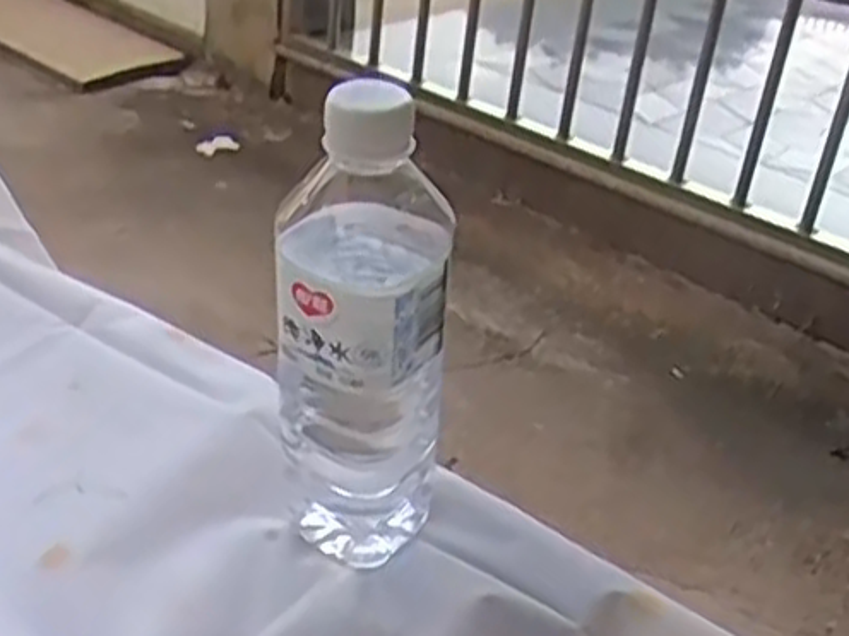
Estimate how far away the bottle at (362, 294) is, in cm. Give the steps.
Edge pixels: (362, 76), (362, 569)
Real span ≈ 20.5 cm
Apparent span = 569 - 76 = 493 px
Focal length ≈ 1080 px
Distance from the camera = focal length × real span / apparent span = 1080 × 20.5 / 493 = 44.9 cm
